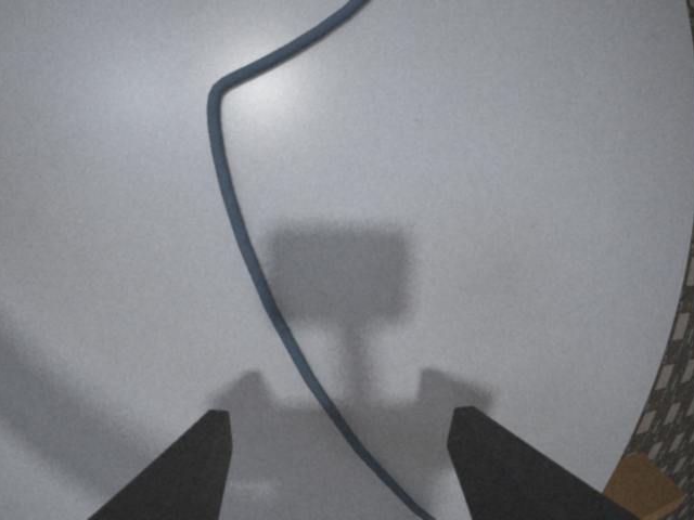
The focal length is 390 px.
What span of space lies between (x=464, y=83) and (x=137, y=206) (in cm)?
14.1

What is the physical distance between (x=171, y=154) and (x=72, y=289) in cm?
7.7

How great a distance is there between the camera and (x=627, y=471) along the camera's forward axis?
1.327m

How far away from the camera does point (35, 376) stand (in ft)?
0.479

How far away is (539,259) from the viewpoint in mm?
164

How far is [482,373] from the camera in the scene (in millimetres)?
174

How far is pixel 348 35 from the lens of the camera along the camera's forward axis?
133mm

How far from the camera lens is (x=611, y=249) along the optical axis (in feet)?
0.557

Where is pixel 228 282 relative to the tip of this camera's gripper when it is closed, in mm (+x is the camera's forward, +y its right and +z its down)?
(38, -47, -44)

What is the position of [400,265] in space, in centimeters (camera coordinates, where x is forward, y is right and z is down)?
(15.6, 2.2, 0.2)

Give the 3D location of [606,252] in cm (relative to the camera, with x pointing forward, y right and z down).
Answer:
(17.0, 13.4, -0.4)

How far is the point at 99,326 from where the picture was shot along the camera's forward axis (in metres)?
0.145

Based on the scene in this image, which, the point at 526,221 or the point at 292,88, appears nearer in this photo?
the point at 292,88

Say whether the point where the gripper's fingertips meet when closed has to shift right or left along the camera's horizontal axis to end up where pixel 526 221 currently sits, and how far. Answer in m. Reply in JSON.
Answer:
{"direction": "right", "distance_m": 0.080}

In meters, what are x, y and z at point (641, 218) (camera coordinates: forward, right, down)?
(0.169, 0.161, -0.022)

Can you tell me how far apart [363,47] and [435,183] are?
61 millimetres

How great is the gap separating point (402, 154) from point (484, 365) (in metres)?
0.104

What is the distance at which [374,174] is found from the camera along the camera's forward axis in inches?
5.77

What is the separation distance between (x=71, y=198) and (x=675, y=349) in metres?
2.076

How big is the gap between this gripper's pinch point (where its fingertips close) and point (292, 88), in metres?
0.121

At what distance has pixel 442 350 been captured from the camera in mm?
168

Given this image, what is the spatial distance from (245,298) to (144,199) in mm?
57
